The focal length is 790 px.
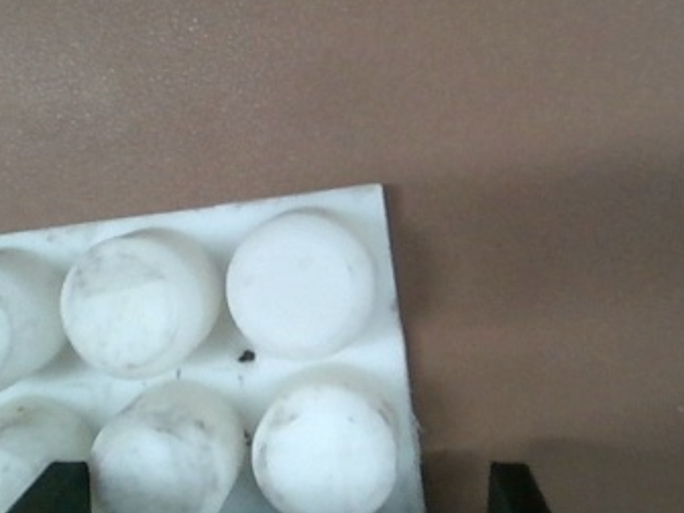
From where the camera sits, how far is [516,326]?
0.162 m

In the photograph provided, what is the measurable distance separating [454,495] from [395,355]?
0.034 meters

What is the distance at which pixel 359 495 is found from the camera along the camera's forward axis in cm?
14.7

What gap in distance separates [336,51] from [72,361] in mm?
84

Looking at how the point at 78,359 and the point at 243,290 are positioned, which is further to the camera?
the point at 78,359

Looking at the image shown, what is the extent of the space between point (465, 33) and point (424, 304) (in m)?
0.055

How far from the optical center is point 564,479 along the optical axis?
166mm

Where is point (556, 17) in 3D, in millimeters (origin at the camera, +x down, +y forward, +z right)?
(-47, 151, 42)

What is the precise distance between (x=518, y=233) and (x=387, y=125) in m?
0.034

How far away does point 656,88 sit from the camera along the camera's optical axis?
15.2cm

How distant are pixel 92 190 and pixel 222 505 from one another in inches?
2.85

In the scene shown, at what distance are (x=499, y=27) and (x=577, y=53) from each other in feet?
0.053

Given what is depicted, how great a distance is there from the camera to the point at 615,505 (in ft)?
0.542

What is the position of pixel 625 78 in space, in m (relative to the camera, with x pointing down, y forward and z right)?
(-0.035, 0.152, 0.056)

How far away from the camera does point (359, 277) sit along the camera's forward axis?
0.143m

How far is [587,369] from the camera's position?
162mm

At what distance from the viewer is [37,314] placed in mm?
153

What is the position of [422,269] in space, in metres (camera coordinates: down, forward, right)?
(0.003, 0.162, 0.016)

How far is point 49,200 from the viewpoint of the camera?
0.167 m
